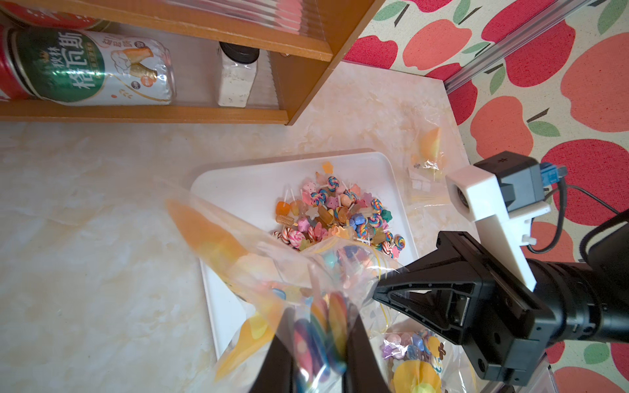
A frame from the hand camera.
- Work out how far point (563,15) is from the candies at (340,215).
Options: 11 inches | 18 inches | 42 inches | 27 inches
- 27 inches
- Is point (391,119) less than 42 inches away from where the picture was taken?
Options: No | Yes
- Yes
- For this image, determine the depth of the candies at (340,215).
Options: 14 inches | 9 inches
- 14 inches
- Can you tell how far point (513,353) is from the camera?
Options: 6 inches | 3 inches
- 6 inches
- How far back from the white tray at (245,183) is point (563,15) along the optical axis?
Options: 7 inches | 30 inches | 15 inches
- 7 inches
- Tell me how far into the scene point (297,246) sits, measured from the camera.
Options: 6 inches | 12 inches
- 12 inches
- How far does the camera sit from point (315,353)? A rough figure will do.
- 3 inches
